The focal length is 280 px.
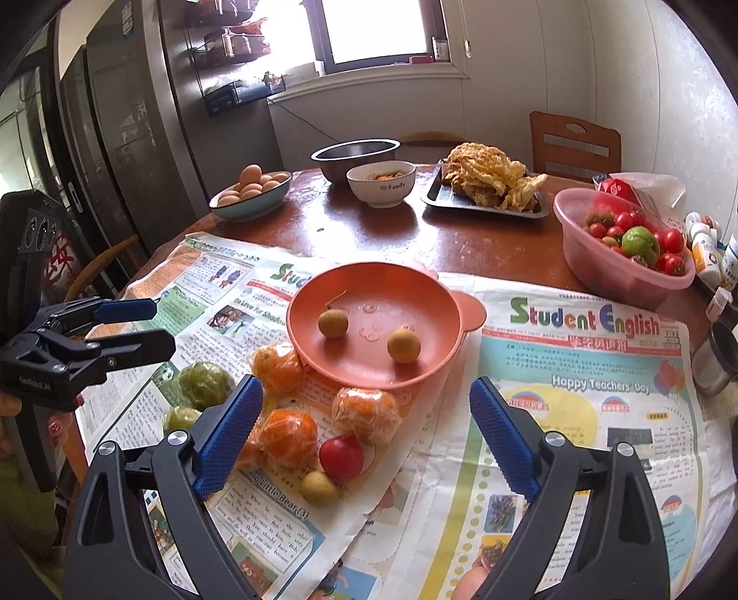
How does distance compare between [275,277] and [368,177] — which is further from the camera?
[368,177]

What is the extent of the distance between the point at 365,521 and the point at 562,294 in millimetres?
261

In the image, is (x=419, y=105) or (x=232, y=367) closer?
(x=232, y=367)

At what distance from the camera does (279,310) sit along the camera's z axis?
289 millimetres

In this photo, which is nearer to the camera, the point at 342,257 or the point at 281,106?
the point at 342,257

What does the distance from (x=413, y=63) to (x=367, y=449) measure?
1306mm

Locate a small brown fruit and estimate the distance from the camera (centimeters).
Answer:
(318,488), 14.1 centimeters

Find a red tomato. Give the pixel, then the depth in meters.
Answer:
(342, 457), 0.153 meters

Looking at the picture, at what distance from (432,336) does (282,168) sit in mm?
1298

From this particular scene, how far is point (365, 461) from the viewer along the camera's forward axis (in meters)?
0.17

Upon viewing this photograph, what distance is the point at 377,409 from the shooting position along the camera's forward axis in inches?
6.23

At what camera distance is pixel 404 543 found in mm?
124

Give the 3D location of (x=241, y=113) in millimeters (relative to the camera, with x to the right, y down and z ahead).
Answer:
(-503, -777, 877)

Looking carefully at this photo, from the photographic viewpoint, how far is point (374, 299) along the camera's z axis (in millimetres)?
280

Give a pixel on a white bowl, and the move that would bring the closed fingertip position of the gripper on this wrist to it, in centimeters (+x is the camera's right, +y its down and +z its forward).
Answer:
(381,185), offset (2.2, -21.3, 26.5)

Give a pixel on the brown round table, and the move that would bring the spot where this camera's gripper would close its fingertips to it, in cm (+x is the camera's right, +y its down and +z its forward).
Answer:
(461,240), offset (12.4, -12.0, 21.8)

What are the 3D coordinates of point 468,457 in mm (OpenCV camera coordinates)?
(68, 100, 159)

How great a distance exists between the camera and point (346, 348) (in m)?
0.24

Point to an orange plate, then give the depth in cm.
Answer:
(323,282), 28.1 cm

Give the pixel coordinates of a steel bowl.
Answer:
(355,155)

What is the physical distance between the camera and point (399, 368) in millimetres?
217

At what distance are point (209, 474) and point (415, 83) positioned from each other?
1318 millimetres

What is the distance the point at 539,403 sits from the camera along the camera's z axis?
0.572 feet
